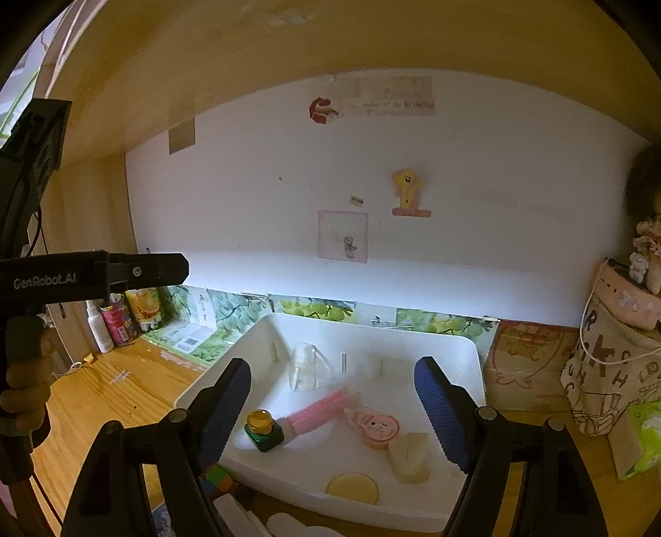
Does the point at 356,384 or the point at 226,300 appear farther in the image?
the point at 226,300

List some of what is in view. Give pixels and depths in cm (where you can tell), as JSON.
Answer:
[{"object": "clear plastic cup", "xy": [307, 367]}, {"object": "colour puzzle cube", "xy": [218, 479], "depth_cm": 16.4}, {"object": "white bin", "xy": [371, 332], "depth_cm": 34.9}, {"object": "pink tube", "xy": [317, 413], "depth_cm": 28.6}, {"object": "yellow disc", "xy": [352, 488], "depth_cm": 18.7}, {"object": "beige block", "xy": [409, 456], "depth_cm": 21.2}]

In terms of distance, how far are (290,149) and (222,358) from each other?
0.297 meters

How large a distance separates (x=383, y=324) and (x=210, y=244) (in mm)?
335

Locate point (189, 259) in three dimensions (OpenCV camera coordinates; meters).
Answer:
(-0.290, -0.023, 0.480)

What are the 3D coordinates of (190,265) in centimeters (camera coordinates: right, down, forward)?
(-28.8, -1.1, 48.4)

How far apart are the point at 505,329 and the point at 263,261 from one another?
39.5 centimetres

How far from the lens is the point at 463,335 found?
33.8cm

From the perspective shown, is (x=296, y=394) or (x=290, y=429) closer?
(x=290, y=429)

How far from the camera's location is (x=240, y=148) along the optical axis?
366mm

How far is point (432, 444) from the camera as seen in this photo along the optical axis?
0.237m

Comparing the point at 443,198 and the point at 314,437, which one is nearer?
the point at 314,437

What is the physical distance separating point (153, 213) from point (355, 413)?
56.7 centimetres

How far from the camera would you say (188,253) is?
0.478 metres

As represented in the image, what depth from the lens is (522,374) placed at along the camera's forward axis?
1.040 feet

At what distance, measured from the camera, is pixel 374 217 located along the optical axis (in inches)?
13.27

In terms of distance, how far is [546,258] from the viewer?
0.265 meters

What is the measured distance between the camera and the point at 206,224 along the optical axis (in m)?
0.436
